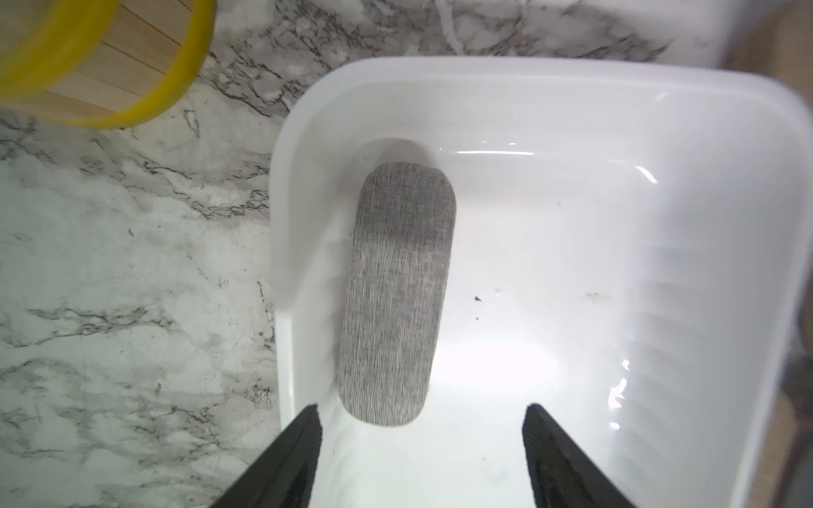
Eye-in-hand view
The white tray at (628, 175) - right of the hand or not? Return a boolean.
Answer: True
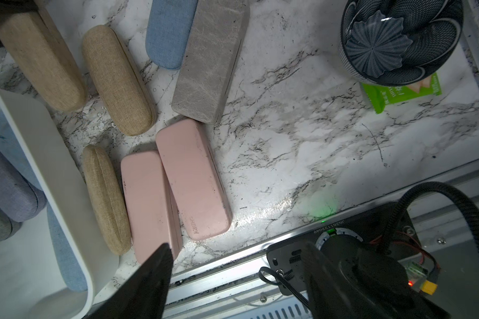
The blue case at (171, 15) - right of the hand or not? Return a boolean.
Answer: False
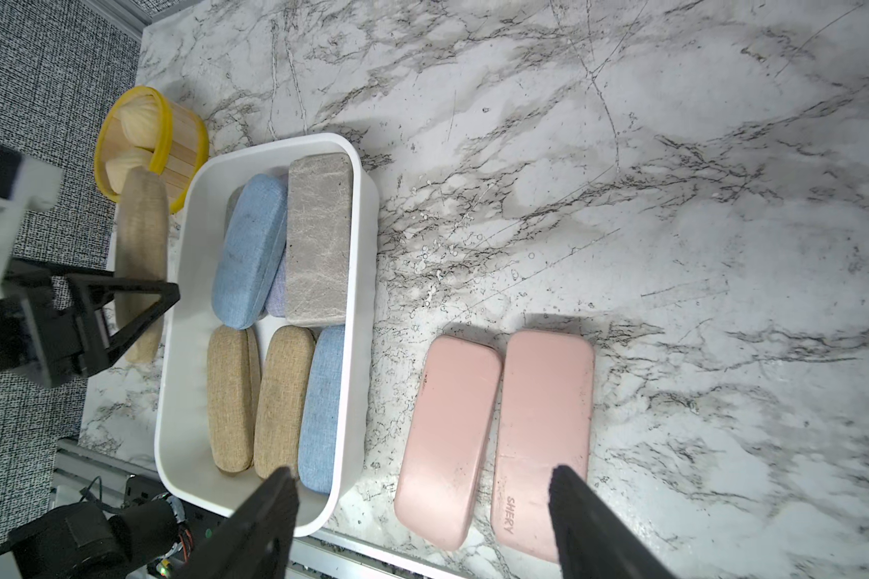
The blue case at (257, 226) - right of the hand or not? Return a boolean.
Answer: False
